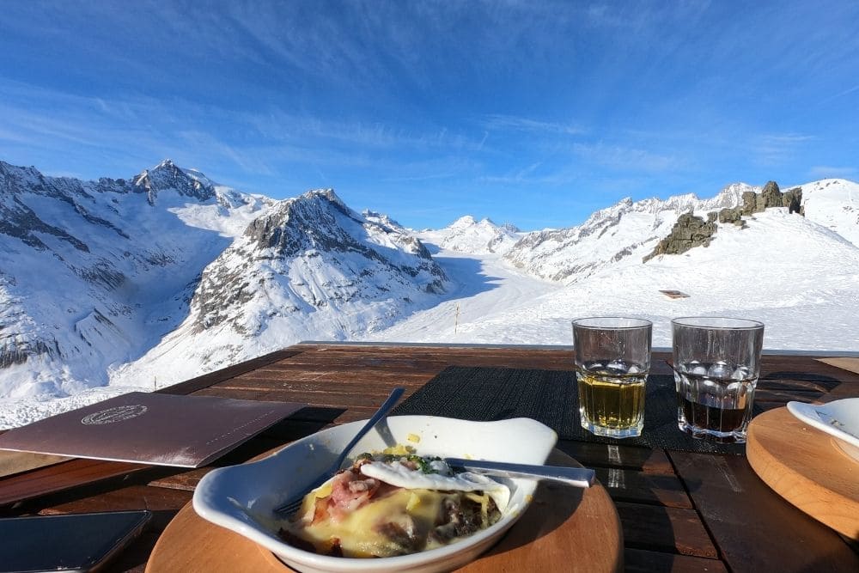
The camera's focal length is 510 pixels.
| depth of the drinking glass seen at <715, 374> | 19.9in |
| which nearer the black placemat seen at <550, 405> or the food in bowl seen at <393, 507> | The food in bowl |
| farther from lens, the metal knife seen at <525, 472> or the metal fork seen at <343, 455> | The metal fork |
